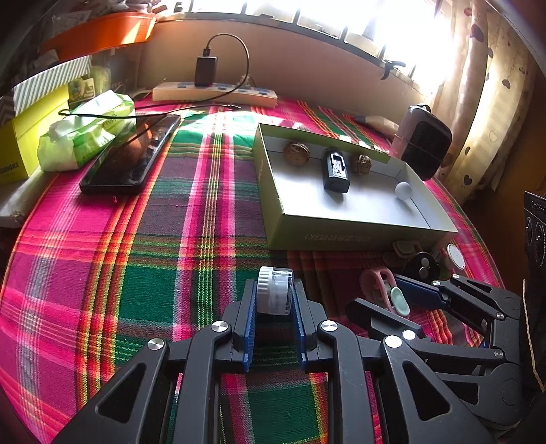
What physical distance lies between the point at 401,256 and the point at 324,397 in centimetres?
12.5

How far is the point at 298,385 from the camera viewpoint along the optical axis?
3.78 inches

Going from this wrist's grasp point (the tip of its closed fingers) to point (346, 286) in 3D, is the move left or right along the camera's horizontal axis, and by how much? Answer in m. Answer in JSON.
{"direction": "right", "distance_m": 0.055}

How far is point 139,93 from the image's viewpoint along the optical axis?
0.332m

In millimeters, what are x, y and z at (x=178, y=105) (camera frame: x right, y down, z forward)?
(-172, -230, 305)

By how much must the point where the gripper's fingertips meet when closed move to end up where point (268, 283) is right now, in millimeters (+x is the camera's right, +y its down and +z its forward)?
(-2, -8, -25)

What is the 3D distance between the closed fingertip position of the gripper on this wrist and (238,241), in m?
0.041

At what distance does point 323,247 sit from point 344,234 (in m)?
0.020

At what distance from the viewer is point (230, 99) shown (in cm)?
34.3

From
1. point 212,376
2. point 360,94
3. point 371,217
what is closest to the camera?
point 212,376

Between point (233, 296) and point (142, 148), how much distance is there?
18.7cm

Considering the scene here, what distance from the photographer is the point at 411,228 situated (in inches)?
6.08

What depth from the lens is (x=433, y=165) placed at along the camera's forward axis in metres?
0.300

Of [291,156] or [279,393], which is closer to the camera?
[279,393]

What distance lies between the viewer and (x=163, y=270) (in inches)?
4.75

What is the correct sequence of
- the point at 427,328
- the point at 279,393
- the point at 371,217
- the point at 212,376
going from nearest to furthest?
the point at 212,376
the point at 279,393
the point at 427,328
the point at 371,217

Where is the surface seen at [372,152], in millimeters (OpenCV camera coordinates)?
(140, -112, 257)

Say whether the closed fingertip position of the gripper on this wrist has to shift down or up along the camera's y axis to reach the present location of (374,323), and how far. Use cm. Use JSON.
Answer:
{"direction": "down", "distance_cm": 1.8}

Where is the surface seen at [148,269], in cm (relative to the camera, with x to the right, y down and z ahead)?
(-8.1, 2.5, 11.8)

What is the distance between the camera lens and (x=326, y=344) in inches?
2.82

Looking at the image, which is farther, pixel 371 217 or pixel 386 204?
pixel 386 204

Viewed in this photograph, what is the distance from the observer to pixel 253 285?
4.36 inches

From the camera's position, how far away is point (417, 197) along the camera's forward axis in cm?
25.6

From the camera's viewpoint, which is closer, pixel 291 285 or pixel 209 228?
pixel 291 285

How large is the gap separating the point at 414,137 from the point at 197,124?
13.78 inches

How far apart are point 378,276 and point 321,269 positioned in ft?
0.141

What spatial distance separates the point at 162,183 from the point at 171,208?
1.40 inches
